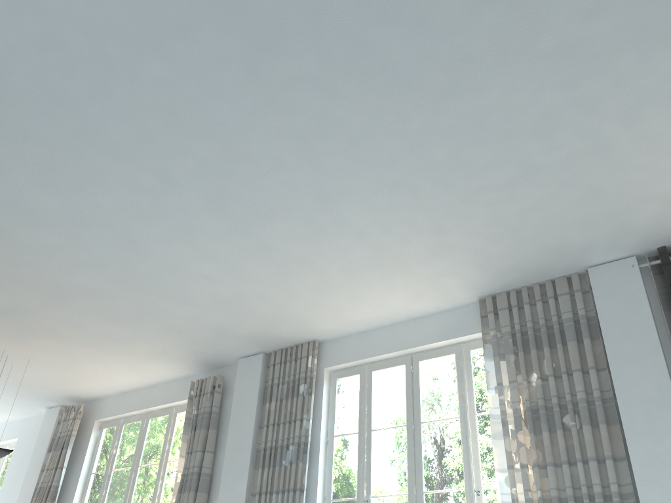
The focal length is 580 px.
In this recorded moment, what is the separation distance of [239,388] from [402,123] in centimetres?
407

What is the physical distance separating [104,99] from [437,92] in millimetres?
2021

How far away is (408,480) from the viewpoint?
5132 mm

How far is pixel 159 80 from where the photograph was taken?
3.43 metres

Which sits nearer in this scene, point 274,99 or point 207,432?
point 274,99

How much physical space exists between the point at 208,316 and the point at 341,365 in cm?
146

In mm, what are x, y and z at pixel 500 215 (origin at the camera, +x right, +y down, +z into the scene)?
(1240, -323, 4354)

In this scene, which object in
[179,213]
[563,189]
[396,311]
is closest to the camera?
[563,189]

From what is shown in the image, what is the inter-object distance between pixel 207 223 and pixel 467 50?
241cm

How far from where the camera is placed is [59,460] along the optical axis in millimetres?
7906

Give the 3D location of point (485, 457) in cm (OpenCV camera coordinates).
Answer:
(125, 166, 484)

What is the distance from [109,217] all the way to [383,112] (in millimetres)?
2404

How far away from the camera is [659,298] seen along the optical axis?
4413 millimetres

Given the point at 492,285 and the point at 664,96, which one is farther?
the point at 492,285

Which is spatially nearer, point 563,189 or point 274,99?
point 274,99

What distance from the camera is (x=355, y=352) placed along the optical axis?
19.8 ft

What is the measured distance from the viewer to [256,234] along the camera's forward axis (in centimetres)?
470

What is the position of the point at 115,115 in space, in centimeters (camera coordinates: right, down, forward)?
(-139, -91, 368)

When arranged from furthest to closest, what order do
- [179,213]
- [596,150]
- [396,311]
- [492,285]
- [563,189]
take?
1. [396,311]
2. [492,285]
3. [179,213]
4. [563,189]
5. [596,150]

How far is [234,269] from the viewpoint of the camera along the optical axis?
5176 millimetres

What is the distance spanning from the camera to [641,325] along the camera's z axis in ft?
14.4

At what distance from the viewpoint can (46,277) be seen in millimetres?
5448

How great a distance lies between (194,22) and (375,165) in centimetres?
147
